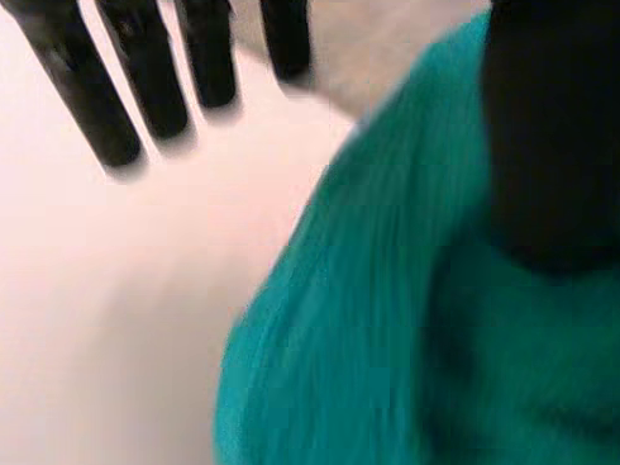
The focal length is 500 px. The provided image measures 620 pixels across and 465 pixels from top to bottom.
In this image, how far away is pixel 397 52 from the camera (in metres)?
0.605

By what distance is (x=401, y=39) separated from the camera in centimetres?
59.7

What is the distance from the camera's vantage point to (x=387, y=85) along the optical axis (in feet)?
2.057

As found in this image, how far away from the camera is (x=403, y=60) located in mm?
610

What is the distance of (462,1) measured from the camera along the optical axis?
1.882 ft

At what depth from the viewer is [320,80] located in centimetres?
62.3

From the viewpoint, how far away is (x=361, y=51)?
0.606 metres
